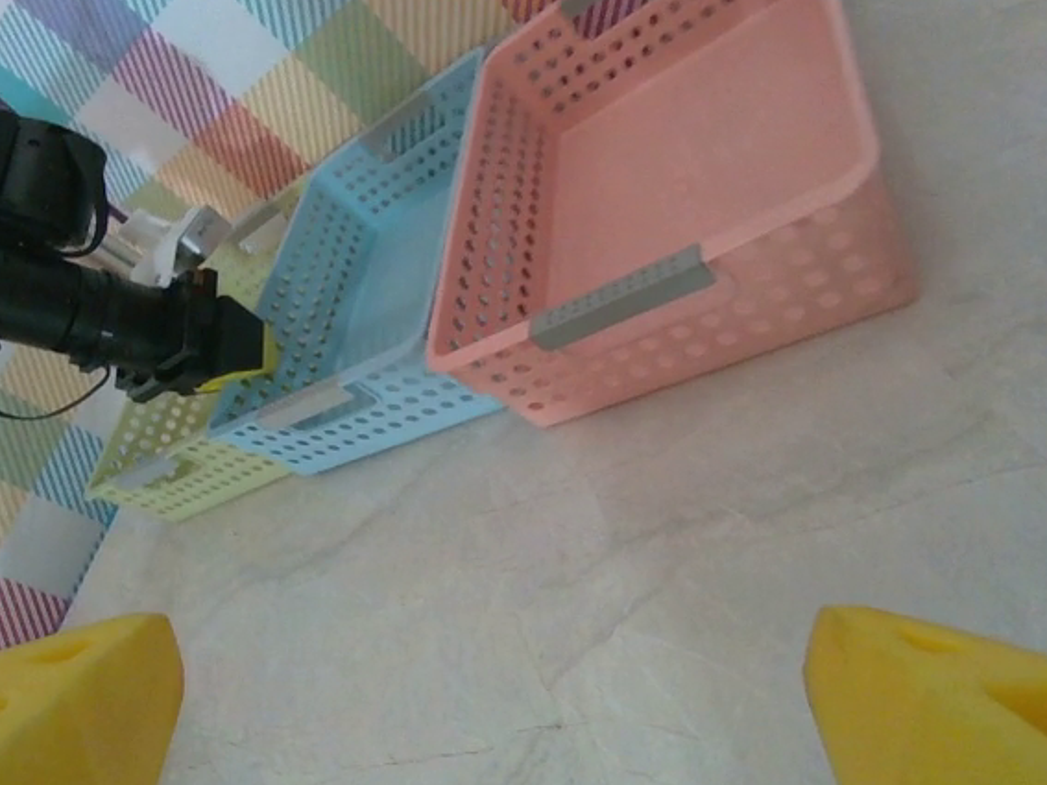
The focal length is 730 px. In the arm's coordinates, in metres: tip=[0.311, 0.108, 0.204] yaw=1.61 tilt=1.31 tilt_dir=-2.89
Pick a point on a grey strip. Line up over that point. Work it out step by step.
Grey strip: at (682, 274)
Where the gripper would land: below the image
Gap right in the image ≈ 0.010 m
Gap up in the image ≈ 0.172 m
Image right, in the arm's axes = (cos(yaw), sin(yaw)) = (cos(1.61), sin(1.61)) = (-0.039, 0.999)
Image up, in the arm's axes = (-sin(yaw), cos(yaw)) = (-0.999, -0.039)
Move = gap right × image right + gap up × image up = 0.010 × (-0.039, 0.999) + 0.172 × (-0.999, -0.039) = (-0.172, 0.003) m
Target = tip + move = (0.311, 0.108) + (-0.172, 0.003) = (0.139, 0.111) m
Length of the move = √((-0.172)² + 0.003²) = 0.172 m
Already lined up (within 0.02 m)? 0.172 ≥ 0.02, so no
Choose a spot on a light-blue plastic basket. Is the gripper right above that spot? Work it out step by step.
Light-blue plastic basket: at (349, 394)
Where the gripper would land: below the image
Gap right in the image ≈ -0.191 m
Gap up in the image ≈ 0.240 m
Image right, in the arm's axes = (cos(yaw), sin(yaw)) = (cos(1.61), sin(1.61)) = (-0.039, 0.999)
Image up, in the arm's axes = (-sin(yaw), cos(yaw)) = (-0.999, -0.039)
Move = gap right × image right + gap up × image up = -0.191 × (-0.039, 0.999) + 0.240 × (-0.999, -0.039) = (-0.232, -0.200) m
Target = tip + move = (0.311, 0.108) + (-0.232, -0.200) = (0.079, -0.092) m
Length of the move = √((-0.232)² + (-0.200)²) = 0.306 m
Lined up (within 0.02 m)? 0.306 ≥ 0.02, so no
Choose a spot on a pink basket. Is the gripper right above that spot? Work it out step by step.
Pink basket: at (674, 213)
Where the gripper would land: below the image
Gap right in the image ≈ -0.004 m
Gap up in the image ≈ 0.317 m
Image right, in the arm's axes = (cos(yaw), sin(yaw)) = (cos(1.61), sin(1.61)) = (-0.039, 0.999)
Image up, in the arm's axes = (-sin(yaw), cos(yaw)) = (-0.999, -0.039)
Move = gap right × image right + gap up × image up = -0.004 × (-0.039, 0.999) + 0.317 × (-0.999, -0.039) = (-0.317, -0.016) m
Target = tip + move = (0.311, 0.108) + (-0.317, -0.016) = (-0.006, 0.092) m
Length of the move = √((-0.317)² + (-0.016)²) = 0.317 m
Lined up (within 0.02 m)? 0.317 ≥ 0.02, so no
